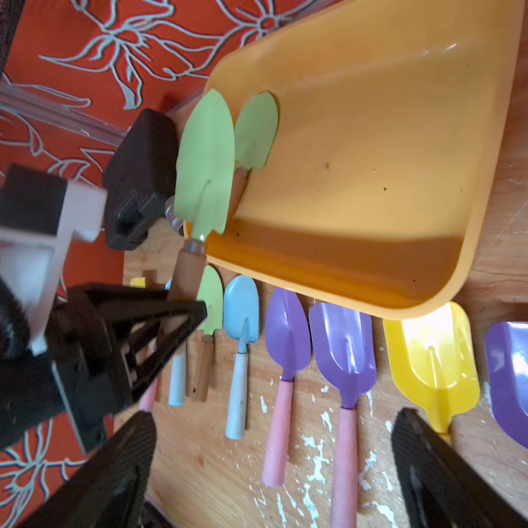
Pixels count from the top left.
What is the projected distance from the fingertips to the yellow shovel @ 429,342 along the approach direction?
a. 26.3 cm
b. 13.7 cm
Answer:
b
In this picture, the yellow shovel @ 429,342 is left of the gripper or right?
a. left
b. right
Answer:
b
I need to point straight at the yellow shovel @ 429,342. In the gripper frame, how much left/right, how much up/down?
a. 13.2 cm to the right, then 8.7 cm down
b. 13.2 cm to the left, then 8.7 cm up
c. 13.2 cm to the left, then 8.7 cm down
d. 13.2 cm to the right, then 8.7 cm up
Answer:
a
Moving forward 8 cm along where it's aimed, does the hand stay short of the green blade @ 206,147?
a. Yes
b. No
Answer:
a
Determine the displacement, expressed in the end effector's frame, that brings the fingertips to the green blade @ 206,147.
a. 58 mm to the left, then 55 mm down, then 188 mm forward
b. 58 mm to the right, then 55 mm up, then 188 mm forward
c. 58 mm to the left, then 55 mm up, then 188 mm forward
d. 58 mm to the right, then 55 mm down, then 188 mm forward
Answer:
c
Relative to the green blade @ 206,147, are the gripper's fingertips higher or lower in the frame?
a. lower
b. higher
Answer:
a
